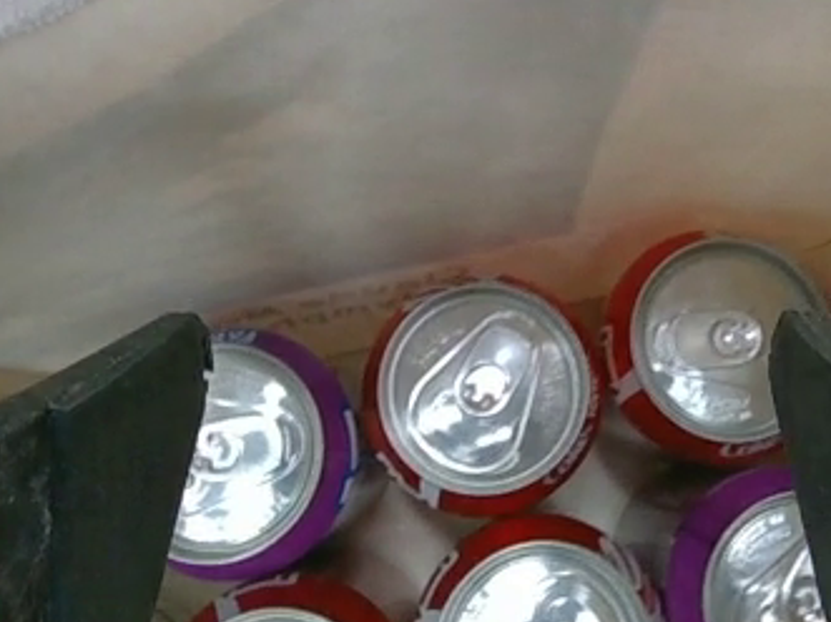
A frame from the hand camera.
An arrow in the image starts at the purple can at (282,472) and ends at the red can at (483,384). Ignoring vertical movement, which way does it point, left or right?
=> Right
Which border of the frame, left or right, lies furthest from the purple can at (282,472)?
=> Right
